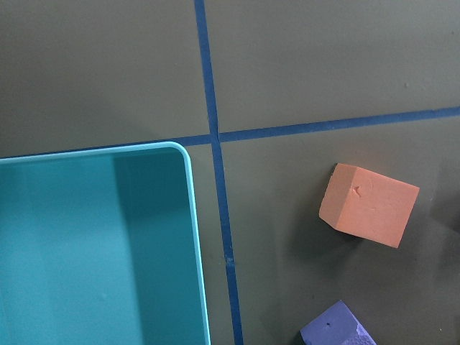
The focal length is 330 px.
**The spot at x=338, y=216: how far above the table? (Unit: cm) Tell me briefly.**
Its height is 5.7cm.

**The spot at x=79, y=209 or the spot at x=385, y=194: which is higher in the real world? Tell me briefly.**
It's the spot at x=385, y=194.

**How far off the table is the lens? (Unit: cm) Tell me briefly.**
It's 35.3cm up.

